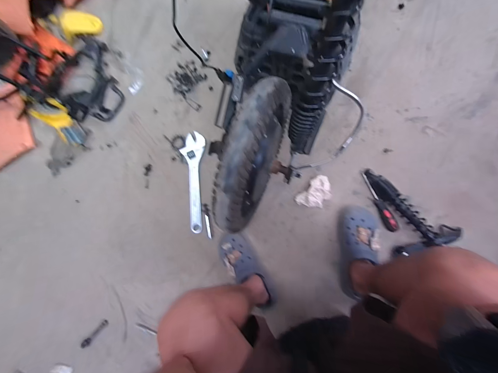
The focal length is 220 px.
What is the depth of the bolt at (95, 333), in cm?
78.4
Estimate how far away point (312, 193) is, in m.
0.695
